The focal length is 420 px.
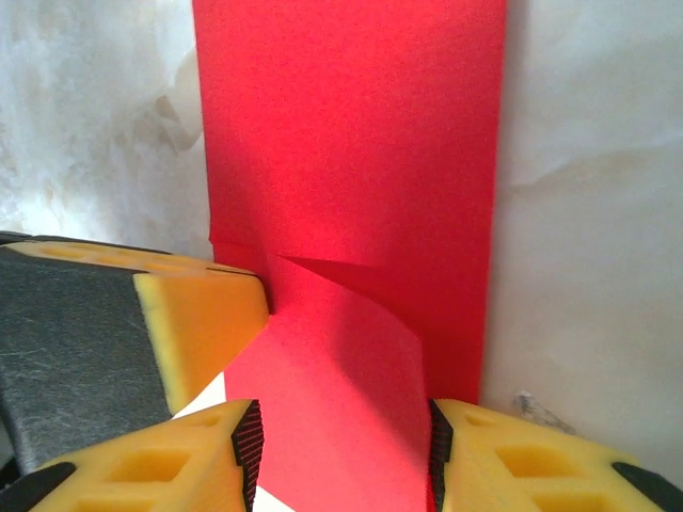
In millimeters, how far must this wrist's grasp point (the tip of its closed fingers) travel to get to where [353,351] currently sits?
21

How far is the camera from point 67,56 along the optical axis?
18.1 centimetres

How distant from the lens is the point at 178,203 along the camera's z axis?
151 mm

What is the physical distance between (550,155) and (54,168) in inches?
9.34

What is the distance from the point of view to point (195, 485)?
2.36 inches

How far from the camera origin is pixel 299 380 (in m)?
0.128

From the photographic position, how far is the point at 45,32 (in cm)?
19.0

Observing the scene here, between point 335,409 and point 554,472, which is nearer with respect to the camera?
point 554,472

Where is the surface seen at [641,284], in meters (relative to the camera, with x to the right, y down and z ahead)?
(0.050, 0.004, 0.069)

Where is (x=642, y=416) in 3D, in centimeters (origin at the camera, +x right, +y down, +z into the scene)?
(5.3, 2.7, 7.3)

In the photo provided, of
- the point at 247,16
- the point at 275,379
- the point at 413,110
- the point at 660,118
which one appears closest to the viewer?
the point at 660,118

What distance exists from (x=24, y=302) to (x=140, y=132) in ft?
0.297

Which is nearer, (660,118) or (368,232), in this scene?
(660,118)

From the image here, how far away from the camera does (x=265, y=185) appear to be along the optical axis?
121mm

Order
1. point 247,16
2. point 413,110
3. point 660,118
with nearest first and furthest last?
point 660,118
point 413,110
point 247,16

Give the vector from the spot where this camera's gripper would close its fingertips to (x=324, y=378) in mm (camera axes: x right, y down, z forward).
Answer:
(-5, -2, 27)

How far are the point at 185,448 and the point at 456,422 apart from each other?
0.048 metres

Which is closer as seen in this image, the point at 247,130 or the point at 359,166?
the point at 359,166

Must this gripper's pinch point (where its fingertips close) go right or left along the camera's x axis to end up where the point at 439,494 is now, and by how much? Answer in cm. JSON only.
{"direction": "right", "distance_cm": 2.0}

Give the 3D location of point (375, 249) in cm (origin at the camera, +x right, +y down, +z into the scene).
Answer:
(0.8, -0.3, 10.1)

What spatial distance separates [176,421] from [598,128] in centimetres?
9.0

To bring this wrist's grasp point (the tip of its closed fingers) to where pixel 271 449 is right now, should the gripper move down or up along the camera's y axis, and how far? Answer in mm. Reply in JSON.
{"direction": "down", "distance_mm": 31}

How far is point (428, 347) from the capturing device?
0.097m

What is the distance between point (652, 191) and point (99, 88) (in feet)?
0.624

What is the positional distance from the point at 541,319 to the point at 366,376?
48 millimetres

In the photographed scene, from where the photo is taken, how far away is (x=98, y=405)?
9.4cm

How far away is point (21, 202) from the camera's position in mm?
263
